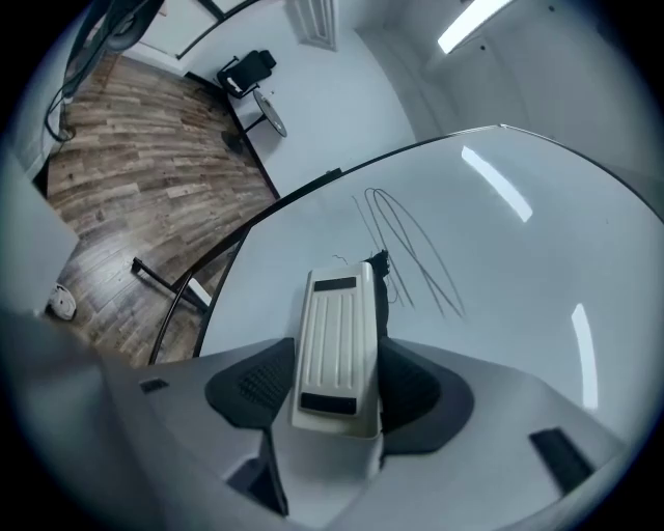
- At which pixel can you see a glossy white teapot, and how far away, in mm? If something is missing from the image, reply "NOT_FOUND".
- NOT_FOUND
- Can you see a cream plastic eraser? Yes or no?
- Yes
